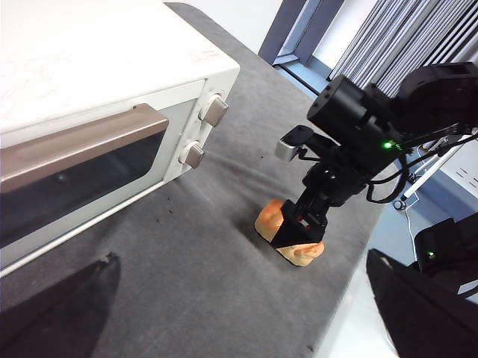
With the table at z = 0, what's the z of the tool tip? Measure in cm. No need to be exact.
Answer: roughly 27 centimetres
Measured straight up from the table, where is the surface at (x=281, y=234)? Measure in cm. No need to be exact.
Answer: roughly 4 centimetres
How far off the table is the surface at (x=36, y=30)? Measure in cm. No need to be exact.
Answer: roughly 21 centimetres
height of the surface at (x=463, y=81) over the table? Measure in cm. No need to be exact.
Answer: roughly 31 centimetres
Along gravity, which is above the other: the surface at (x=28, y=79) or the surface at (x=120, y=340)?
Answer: the surface at (x=28, y=79)
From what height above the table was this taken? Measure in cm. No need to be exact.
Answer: roughly 36 centimetres
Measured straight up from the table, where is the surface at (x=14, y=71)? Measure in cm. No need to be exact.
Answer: roughly 21 centimetres
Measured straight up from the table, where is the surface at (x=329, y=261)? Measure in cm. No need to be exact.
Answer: roughly 0 centimetres
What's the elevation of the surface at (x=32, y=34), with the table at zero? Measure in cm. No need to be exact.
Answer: roughly 21 centimetres
